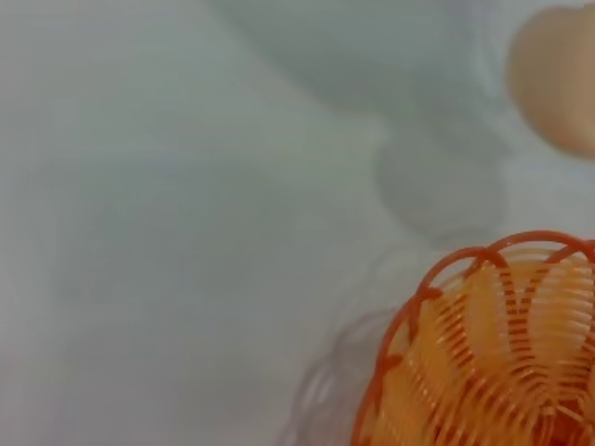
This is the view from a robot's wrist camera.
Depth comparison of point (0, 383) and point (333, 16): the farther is point (333, 16).
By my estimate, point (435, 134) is 417 mm from the camera.
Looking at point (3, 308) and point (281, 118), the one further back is point (281, 118).
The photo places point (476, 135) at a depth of 423 mm.
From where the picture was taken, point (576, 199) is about 416 mm away.
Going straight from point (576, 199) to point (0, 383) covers 248 mm.
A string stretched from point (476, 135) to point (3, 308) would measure 216 mm.
